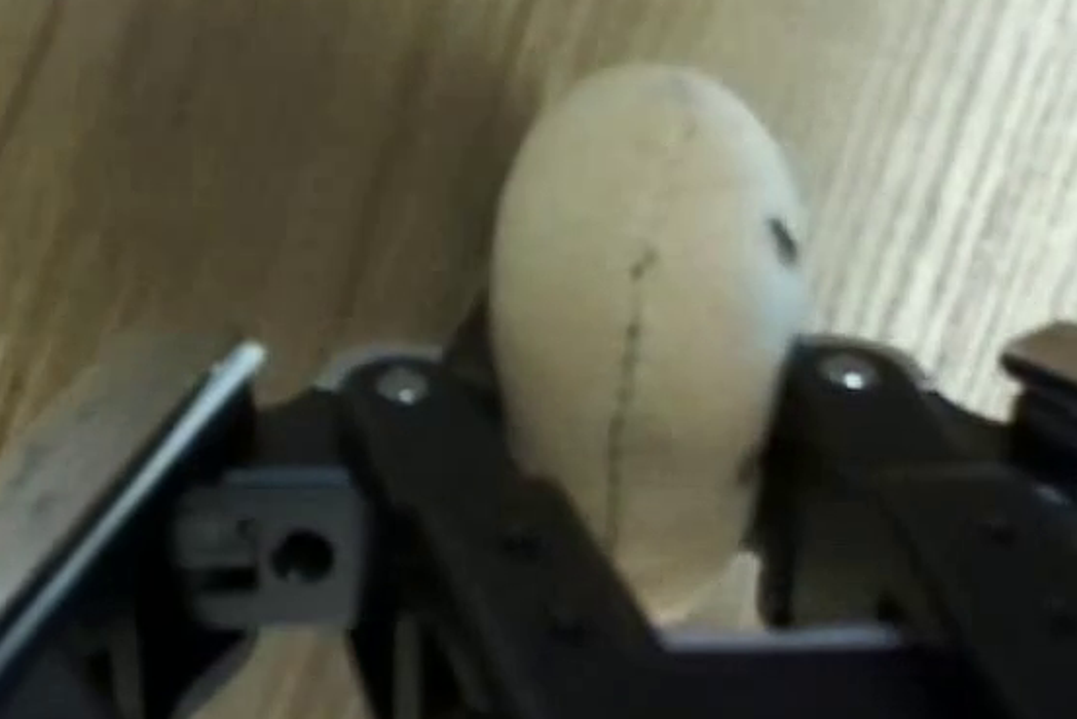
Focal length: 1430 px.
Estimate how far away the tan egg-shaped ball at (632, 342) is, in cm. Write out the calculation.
Real size ~ 2.8 cm
Edge pixels: (488, 326), (788, 360)
Size in pixels = sqrt((788 - 488)**2 + (360 - 326)**2) = 302 px
Depth = focal length * real size / size in pixels = 1430 * 2.8 / 302 = 13.3 cm
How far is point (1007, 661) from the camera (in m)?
0.084
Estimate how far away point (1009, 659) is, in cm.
8.5
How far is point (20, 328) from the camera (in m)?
0.168
